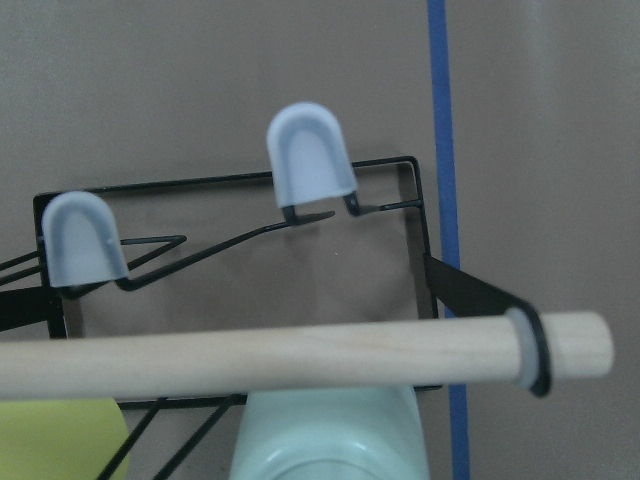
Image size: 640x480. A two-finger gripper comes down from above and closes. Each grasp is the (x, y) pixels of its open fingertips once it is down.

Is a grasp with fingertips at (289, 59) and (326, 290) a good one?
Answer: Yes

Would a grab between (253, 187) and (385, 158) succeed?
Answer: Yes

